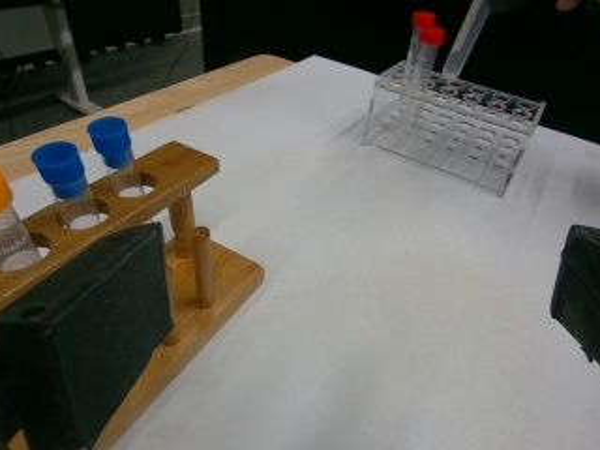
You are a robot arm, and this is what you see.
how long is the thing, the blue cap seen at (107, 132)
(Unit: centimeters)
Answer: 2.2 cm
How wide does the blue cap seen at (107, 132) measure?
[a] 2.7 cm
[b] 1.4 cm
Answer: b
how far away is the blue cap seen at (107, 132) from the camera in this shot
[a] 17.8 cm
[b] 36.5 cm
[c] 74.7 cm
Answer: a
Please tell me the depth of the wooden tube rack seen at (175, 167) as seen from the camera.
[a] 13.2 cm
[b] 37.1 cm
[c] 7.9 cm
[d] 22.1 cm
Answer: d
